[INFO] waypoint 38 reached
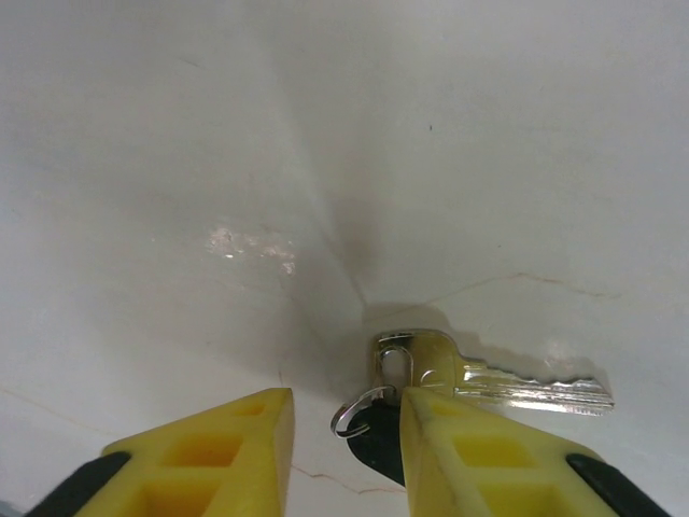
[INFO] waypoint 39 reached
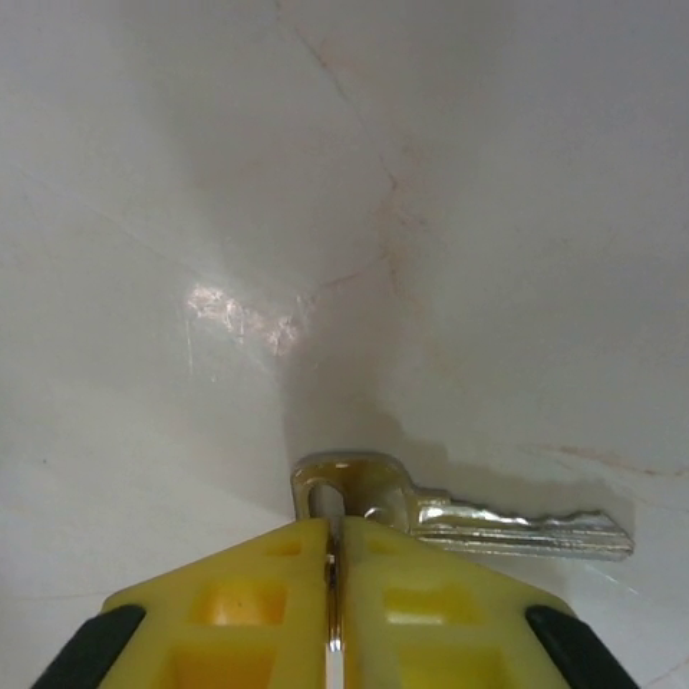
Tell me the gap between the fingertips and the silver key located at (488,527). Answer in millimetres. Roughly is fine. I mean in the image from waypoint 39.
25
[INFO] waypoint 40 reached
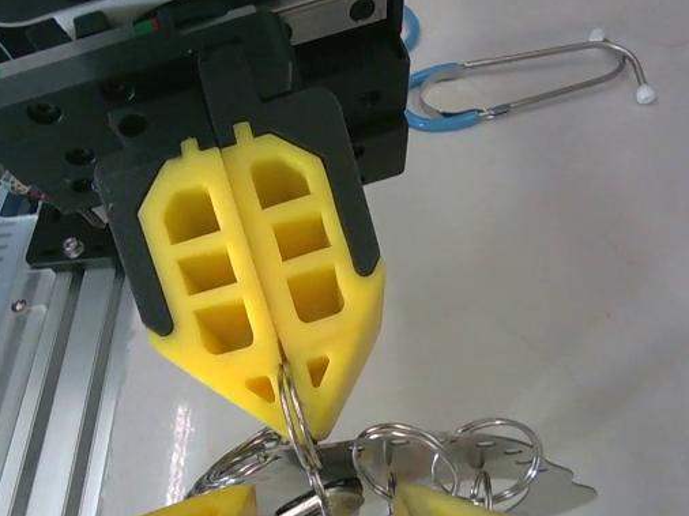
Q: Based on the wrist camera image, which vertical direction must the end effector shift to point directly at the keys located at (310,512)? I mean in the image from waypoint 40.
down
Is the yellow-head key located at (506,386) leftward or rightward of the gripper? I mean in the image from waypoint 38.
right
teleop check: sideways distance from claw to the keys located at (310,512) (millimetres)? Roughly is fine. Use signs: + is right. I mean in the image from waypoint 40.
-4
